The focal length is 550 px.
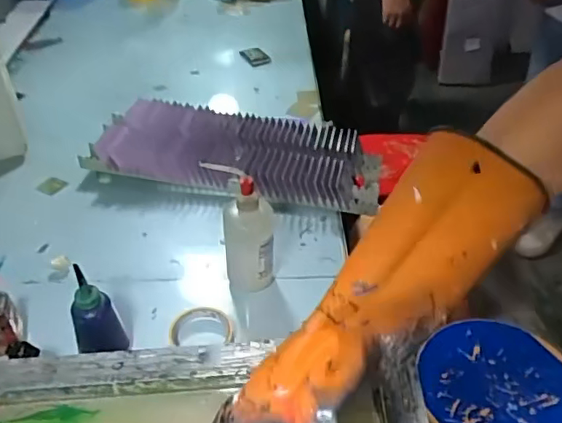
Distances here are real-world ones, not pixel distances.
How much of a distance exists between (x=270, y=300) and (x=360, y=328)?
47.2cm

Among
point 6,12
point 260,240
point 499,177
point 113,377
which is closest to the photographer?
point 499,177

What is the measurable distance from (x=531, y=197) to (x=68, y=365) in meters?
0.477

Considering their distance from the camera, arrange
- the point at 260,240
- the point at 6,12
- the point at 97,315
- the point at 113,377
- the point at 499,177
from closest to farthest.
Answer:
the point at 499,177 → the point at 113,377 → the point at 97,315 → the point at 260,240 → the point at 6,12

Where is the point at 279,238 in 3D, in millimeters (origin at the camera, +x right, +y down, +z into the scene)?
(-3, 46, 927)

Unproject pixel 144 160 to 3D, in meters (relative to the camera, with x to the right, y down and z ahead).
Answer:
(-0.246, -0.091, 0.991)

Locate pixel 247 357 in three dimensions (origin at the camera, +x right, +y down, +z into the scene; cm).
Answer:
(-3.5, 14.9, 56.0)

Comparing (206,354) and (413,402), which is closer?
(413,402)

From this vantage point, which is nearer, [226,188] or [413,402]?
[413,402]

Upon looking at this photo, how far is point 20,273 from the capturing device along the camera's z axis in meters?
0.875

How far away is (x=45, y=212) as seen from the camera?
991 mm

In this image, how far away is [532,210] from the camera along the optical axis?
0.393m

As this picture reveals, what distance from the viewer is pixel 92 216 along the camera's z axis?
989mm

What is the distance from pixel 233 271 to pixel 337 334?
0.459 metres

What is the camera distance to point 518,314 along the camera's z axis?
1781 mm

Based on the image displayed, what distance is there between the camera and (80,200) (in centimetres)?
101.7

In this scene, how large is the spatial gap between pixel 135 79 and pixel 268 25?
576 millimetres

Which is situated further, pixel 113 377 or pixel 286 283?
pixel 286 283

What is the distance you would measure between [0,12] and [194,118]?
39.29 inches

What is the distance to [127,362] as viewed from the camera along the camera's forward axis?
57.2cm

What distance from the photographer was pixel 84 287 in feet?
2.212

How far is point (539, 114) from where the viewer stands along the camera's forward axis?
1.302 feet

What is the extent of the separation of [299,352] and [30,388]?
34.4 cm
